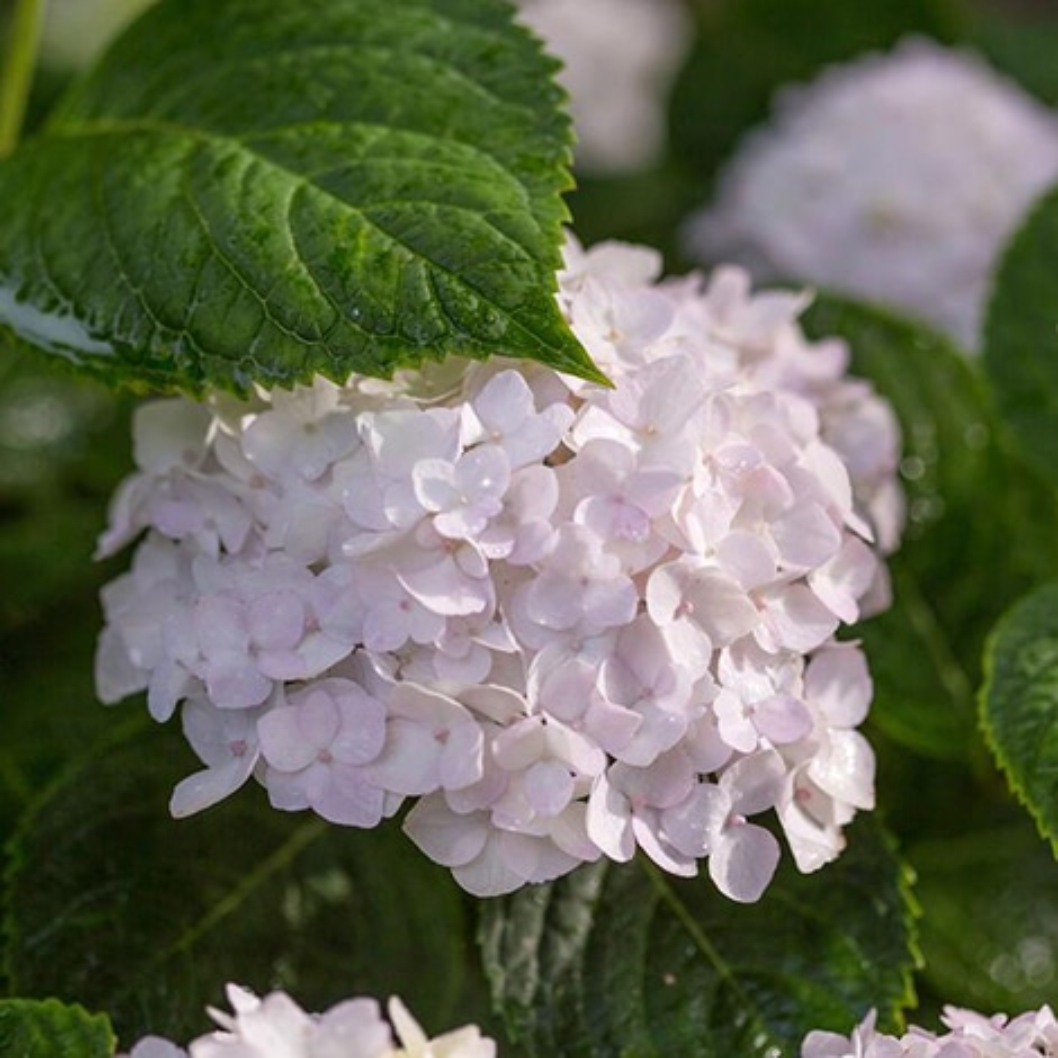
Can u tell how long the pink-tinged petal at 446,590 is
0.7 in
